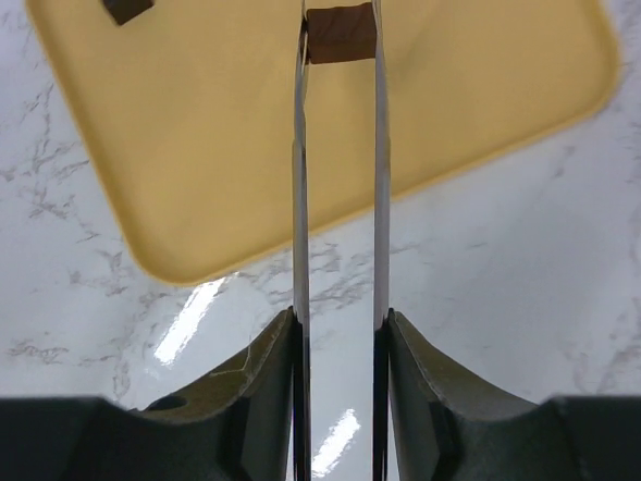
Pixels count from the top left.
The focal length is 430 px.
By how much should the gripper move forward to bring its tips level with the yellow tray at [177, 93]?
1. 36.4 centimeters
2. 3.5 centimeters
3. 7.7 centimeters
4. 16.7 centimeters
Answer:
4
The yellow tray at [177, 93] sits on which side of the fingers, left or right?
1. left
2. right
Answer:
1
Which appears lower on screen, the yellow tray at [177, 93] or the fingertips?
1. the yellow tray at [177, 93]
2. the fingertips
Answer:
2
